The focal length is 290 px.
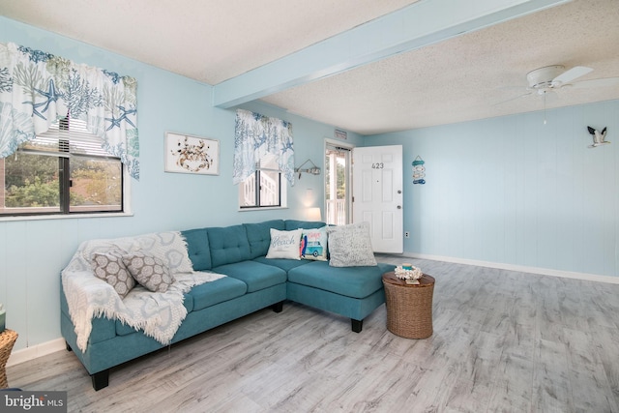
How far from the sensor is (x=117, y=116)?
8.60 feet

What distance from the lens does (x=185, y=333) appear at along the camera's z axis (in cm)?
219

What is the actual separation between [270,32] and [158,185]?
5.97 feet

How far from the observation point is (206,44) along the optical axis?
8.05ft

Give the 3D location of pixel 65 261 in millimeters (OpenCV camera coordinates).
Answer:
(-2010, 454, 2371)

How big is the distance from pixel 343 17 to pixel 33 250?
9.61ft

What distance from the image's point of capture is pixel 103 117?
8.32ft

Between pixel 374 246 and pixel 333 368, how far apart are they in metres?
3.83

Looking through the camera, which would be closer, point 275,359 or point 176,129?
point 275,359

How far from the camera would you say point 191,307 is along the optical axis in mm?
2209

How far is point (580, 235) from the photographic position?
13.6 feet

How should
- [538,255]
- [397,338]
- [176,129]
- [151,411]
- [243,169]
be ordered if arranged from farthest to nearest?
[538,255], [243,169], [176,129], [397,338], [151,411]

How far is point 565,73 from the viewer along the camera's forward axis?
2531 millimetres

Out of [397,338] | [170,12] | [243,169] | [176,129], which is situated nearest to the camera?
[170,12]

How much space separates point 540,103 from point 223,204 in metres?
4.53

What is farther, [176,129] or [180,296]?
[176,129]

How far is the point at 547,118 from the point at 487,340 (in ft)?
12.4

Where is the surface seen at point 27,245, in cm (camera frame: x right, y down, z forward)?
(-214, 29, 219)

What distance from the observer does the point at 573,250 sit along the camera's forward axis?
421cm

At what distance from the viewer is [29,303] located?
7.27 ft

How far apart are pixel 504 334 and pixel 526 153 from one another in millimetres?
3261

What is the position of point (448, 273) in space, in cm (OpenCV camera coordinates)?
(216, 104, 449)

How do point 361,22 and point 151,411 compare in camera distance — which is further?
point 361,22
